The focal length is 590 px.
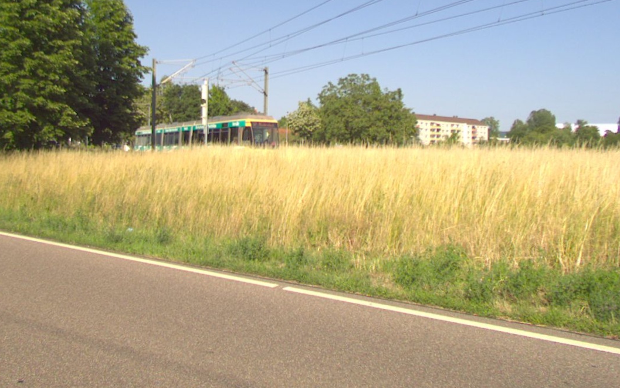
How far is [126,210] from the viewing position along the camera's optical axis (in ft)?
36.0

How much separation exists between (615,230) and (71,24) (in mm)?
25146

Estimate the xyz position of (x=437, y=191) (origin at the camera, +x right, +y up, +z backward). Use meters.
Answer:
(2.14, 0.06, -10.41)

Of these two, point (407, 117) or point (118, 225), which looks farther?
point (407, 117)

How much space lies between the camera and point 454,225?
26.4 ft

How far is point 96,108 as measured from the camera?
30.3 metres

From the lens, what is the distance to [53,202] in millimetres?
12436

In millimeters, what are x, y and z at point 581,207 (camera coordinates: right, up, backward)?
(3193, -132, -7543)

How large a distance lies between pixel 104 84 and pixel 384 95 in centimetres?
5279

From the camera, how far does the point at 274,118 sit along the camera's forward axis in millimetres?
37266

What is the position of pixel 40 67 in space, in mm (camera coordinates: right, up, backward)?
(-11809, 5337, -24055)

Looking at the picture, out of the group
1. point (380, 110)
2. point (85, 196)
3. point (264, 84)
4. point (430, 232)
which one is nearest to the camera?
point (430, 232)

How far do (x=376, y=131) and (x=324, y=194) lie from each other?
6768 centimetres

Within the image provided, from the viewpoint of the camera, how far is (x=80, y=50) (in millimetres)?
27968

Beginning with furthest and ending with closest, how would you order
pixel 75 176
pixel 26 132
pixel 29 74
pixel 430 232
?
pixel 26 132
pixel 29 74
pixel 75 176
pixel 430 232

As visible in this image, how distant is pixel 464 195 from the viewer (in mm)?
8521

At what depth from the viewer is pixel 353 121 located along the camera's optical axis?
77.6m

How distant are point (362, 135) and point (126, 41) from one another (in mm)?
48412

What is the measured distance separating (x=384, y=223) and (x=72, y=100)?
2212cm

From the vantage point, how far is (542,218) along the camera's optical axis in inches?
287

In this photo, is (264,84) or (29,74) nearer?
(29,74)

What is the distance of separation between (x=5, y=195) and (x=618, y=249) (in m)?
12.3
